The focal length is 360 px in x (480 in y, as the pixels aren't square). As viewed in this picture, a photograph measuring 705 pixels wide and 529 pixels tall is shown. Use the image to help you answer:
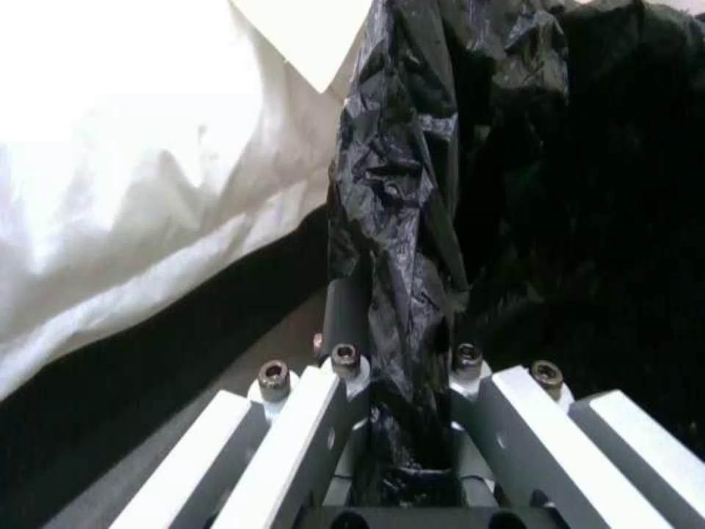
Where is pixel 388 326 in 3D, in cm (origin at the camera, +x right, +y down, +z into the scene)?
(1.0, 1.3, 10.7)

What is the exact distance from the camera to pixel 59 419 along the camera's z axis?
1.003 feet

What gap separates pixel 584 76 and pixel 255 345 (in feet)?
1.474

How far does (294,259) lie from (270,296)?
0.169 ft

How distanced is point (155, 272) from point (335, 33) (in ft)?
0.726

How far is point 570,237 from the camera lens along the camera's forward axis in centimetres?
19.4

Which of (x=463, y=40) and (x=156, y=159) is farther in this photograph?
(x=156, y=159)

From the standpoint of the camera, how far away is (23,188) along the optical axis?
0.737 ft

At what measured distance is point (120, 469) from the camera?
364 millimetres

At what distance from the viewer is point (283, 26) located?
31.3 cm

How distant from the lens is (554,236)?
194mm

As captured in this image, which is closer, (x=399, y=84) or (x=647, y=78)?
(x=399, y=84)

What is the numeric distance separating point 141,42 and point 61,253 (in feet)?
0.451

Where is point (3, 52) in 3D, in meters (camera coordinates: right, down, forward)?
(-0.219, -0.101, 0.222)

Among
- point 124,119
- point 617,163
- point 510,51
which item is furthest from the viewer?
point 124,119

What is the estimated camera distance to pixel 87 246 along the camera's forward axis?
0.259 m

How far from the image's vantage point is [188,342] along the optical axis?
40.0 cm

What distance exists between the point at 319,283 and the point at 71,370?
35.3 centimetres

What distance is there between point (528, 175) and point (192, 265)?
0.295m

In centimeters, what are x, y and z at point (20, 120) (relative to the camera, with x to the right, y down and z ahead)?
(-21.2, -7.1, 22.4)

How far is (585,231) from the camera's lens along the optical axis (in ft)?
0.634

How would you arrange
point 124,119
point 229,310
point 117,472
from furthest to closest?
point 229,310 > point 117,472 > point 124,119
